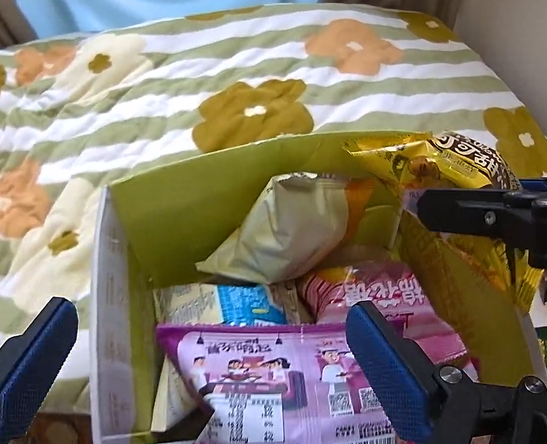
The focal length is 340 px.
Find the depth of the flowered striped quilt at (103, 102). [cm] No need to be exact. 70 centimetres
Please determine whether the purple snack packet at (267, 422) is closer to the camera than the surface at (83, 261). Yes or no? Yes
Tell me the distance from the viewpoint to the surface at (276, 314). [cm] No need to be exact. 22 centimetres
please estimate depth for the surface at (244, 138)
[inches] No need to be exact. 25 inches
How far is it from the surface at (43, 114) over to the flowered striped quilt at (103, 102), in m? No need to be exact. 0.16 metres
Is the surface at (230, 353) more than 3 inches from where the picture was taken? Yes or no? Yes
